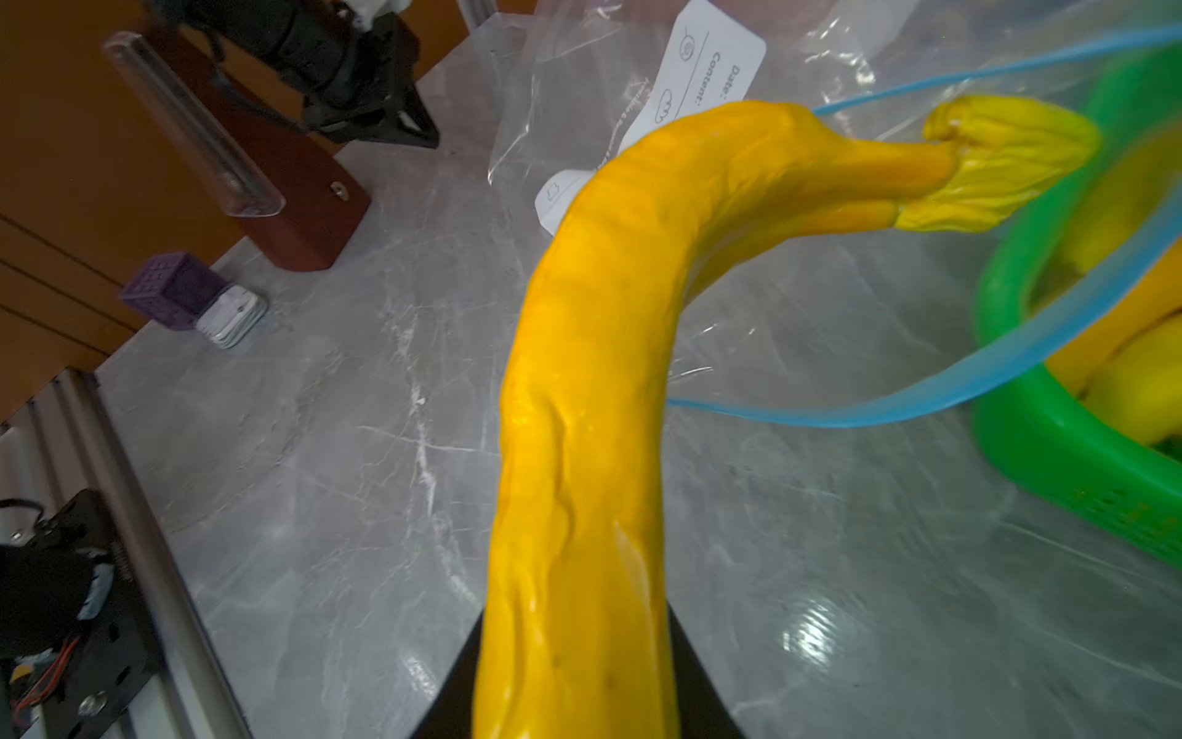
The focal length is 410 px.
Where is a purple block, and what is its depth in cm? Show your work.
Position in the image: (174, 288)
Opposite edges: (150, 317), (198, 260)
Span in pixels = sqrt((198 - 150)**2 + (317 - 260)**2) = 75 px
True span ~ 7.6 cm
Depth = focal length * true span / span in pixels = 410 * 7.6 / 75 = 41.5 cm
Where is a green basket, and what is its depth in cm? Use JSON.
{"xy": [1044, 427], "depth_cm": 14.0}
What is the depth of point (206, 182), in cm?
39.5
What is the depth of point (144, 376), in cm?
44.1
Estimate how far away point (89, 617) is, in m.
0.297
